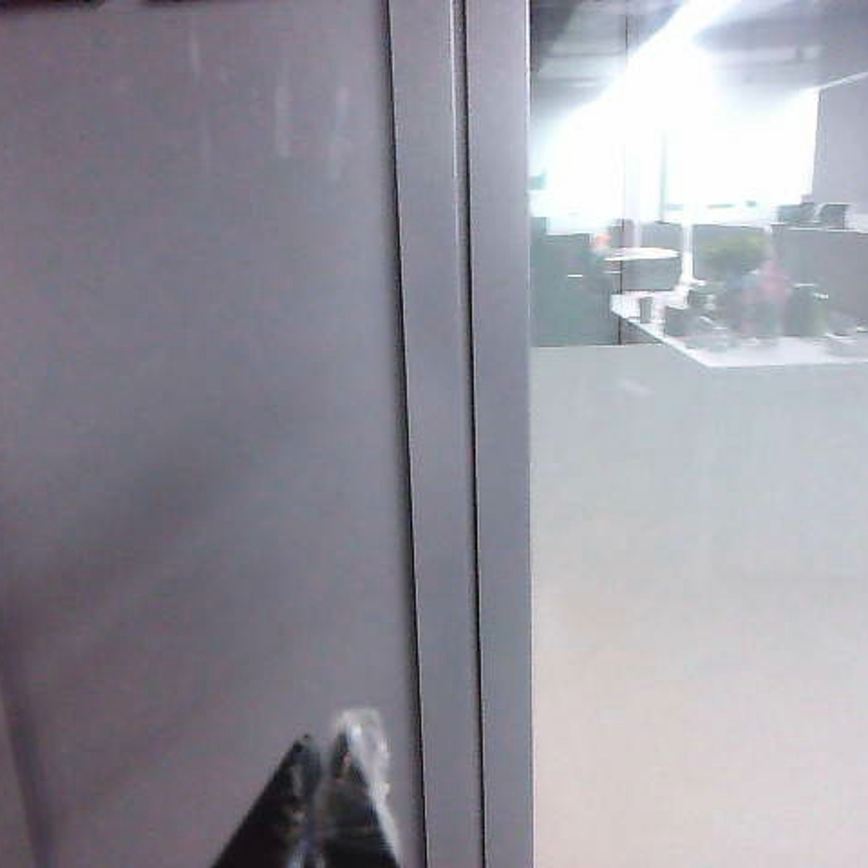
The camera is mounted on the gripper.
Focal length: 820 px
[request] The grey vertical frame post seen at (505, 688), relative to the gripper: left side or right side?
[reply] right
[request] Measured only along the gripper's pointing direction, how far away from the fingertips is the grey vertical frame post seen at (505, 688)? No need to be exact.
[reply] 9 in
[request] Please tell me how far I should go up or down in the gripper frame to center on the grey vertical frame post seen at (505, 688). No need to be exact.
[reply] down 9 in
